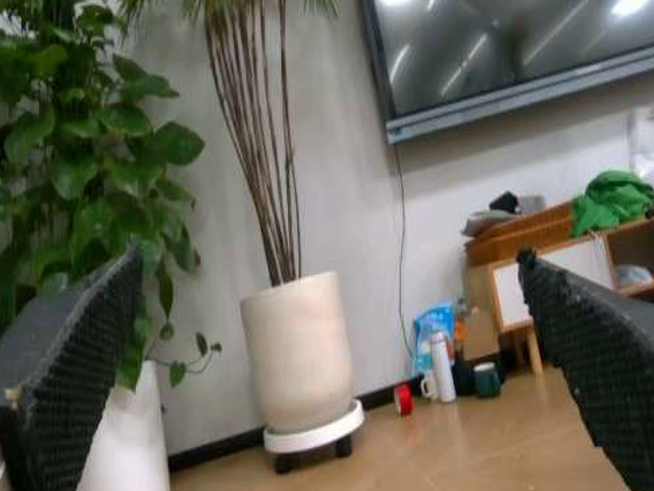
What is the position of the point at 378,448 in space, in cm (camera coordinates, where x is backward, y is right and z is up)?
(-159.4, 18.6, -55.7)

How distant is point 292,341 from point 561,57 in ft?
5.912

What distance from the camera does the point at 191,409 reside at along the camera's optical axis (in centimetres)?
205.6

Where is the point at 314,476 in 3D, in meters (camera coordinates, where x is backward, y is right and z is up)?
(-1.501, -0.046, -0.606)

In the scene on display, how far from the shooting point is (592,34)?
2353mm

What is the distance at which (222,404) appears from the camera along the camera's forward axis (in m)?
2.069

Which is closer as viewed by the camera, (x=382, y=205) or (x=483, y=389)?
(x=483, y=389)

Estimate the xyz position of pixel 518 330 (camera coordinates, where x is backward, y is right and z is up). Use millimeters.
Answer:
(-2095, 885, -297)

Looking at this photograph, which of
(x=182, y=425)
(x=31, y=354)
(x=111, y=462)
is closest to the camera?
(x=31, y=354)

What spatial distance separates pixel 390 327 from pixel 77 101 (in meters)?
1.591

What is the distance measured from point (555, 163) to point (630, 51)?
1.796ft

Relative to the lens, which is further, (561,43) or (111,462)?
(561,43)

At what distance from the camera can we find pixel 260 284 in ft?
7.030

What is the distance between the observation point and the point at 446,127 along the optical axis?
7.251 feet

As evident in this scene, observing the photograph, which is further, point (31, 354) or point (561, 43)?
point (561, 43)

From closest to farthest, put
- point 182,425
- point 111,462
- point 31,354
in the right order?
point 31,354 < point 111,462 < point 182,425

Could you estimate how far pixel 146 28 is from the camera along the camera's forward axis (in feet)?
7.311

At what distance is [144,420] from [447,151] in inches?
68.45

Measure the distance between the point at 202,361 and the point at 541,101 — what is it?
1.948 meters

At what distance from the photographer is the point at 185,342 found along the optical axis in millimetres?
2087

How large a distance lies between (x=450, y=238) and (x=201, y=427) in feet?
4.690

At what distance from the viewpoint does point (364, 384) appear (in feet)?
7.053

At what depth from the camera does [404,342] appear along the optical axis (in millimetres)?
2190
